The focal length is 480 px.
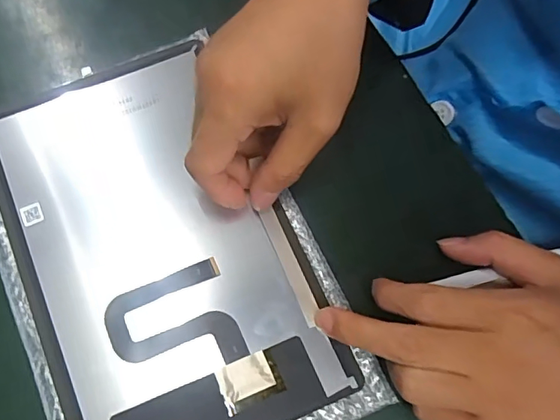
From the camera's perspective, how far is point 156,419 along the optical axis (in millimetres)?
254

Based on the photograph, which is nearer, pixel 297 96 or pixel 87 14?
pixel 297 96

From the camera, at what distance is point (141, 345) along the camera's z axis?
0.265 m

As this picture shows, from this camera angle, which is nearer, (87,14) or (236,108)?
(236,108)

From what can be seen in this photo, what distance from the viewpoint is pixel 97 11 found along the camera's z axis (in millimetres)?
344

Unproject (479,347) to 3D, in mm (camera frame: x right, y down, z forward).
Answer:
(94, 66, 242)

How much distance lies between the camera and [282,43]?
23.4 cm

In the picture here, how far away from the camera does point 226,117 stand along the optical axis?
236 mm

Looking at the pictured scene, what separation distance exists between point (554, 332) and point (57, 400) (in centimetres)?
25.8

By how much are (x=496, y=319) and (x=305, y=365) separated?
0.100 m

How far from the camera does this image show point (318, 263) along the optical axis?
0.972 feet

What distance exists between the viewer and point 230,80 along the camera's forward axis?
0.231 m

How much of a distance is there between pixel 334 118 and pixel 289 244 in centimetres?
8.3

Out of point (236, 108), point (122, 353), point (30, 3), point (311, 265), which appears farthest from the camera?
point (30, 3)

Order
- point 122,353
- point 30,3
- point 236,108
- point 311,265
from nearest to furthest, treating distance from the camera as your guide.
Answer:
point 236,108 < point 122,353 < point 311,265 < point 30,3

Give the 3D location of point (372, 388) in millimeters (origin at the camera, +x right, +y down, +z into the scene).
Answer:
(51, 102, 278)

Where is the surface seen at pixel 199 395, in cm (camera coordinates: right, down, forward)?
(-4.6, 10.4, 26.1)

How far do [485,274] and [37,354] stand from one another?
264mm

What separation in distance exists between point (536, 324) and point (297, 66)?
0.542 feet

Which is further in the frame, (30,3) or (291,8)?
(30,3)

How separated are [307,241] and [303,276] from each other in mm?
22

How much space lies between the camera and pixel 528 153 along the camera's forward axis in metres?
0.317

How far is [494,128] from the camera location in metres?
0.338
